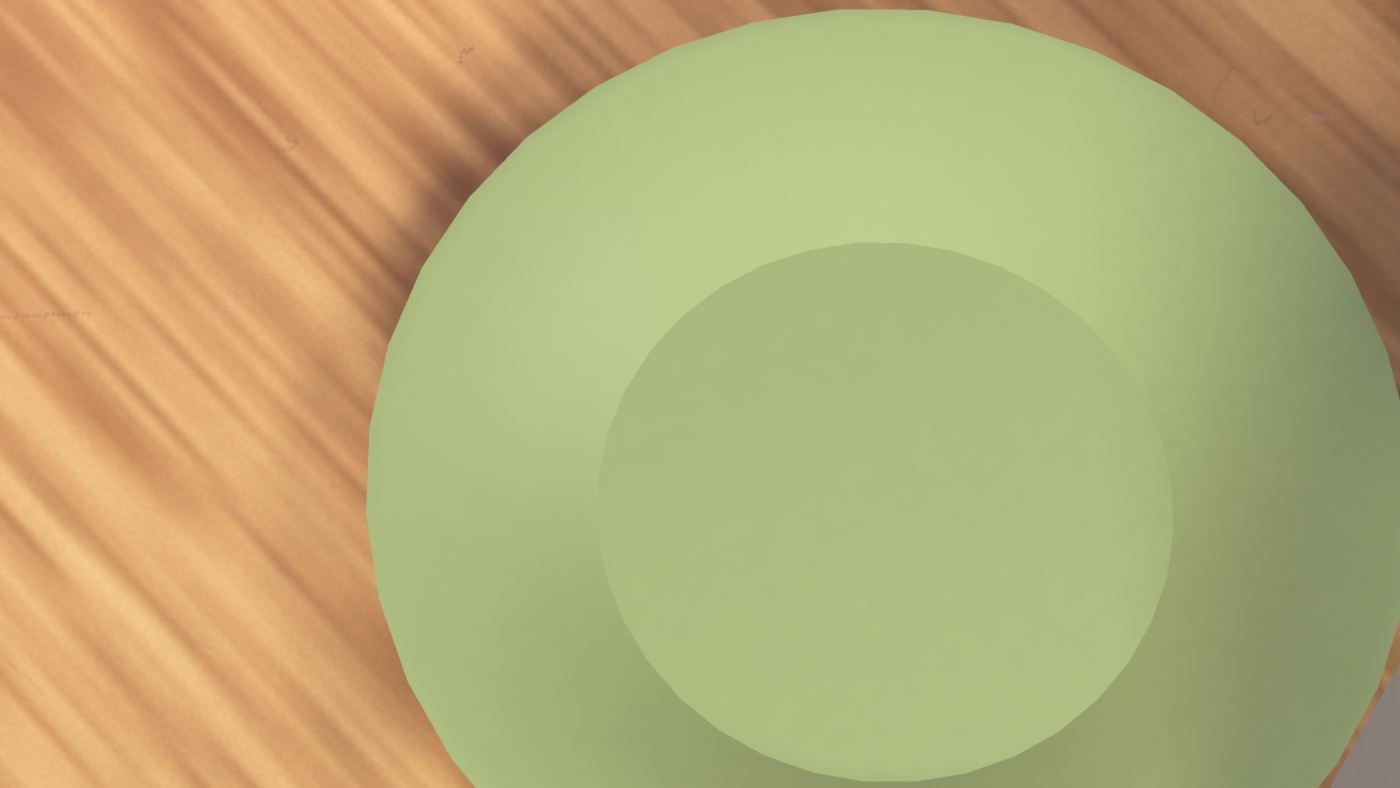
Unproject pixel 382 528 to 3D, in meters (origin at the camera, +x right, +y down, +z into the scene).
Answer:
(-0.049, 0.021, 0.580)

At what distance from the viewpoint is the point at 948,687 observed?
58.6cm

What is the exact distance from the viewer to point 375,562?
578mm

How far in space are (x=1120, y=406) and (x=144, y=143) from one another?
0.166 meters

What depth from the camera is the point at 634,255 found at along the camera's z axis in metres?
0.607

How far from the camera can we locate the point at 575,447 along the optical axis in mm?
598

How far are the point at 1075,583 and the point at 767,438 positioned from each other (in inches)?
2.12

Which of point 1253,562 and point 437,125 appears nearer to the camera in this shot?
point 1253,562

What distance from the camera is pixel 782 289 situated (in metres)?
0.611

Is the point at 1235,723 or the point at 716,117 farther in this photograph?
the point at 716,117

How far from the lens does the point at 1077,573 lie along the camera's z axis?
59.3 cm

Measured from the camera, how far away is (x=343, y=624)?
593 mm

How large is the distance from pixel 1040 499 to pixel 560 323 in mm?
81

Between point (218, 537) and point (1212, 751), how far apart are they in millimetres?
159

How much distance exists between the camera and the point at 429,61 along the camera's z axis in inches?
24.83

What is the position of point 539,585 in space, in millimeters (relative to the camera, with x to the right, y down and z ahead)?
(-25, 30, 586)
